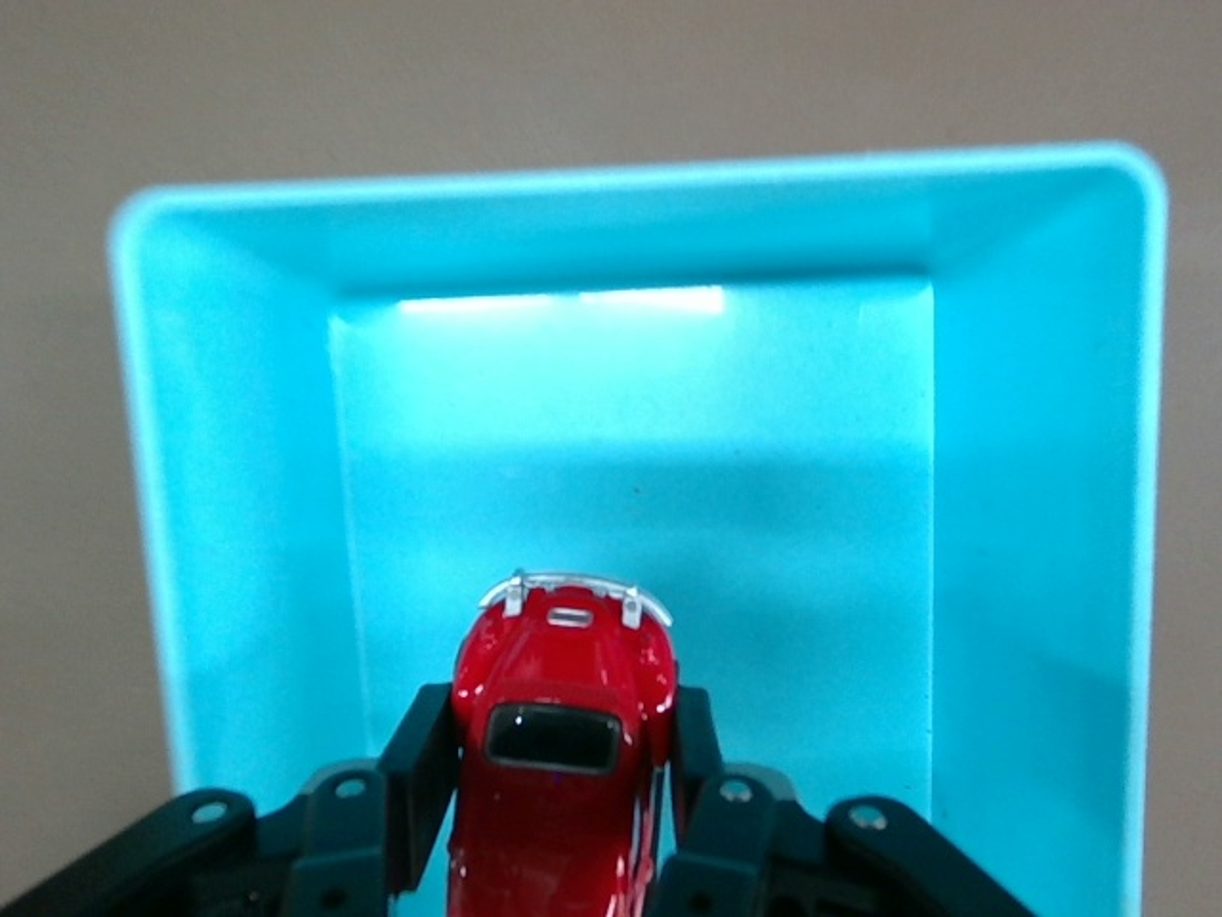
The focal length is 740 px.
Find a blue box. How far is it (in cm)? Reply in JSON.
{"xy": [1011, 554], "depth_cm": 22.6}
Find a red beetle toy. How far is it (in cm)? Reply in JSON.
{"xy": [560, 744], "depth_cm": 13.1}
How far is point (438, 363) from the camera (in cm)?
26.8
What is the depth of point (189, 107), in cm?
25.8
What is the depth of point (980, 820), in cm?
24.9
